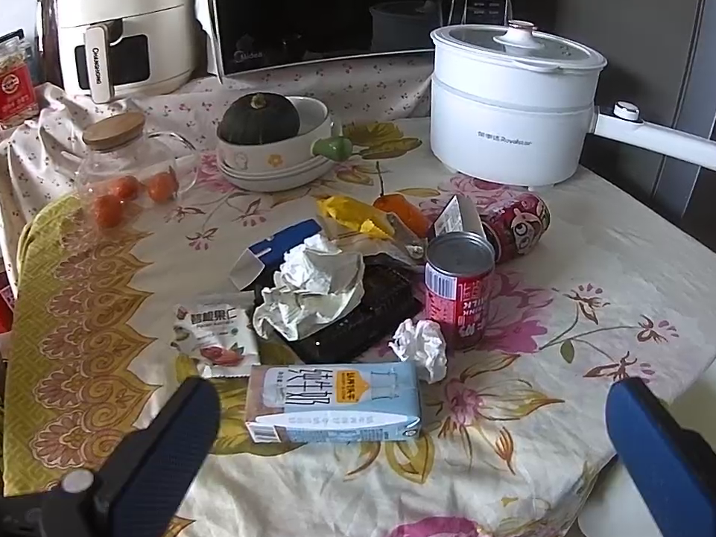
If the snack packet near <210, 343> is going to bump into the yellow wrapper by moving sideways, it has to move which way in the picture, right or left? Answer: Right.
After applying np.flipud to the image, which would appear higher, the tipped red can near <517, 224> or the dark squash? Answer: The tipped red can.
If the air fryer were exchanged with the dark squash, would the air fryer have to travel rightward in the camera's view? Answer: Yes.
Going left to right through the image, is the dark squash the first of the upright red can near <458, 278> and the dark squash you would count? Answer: Yes.
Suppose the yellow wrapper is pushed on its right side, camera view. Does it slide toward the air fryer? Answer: Yes.
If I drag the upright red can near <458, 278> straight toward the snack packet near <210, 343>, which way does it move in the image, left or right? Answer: Left.
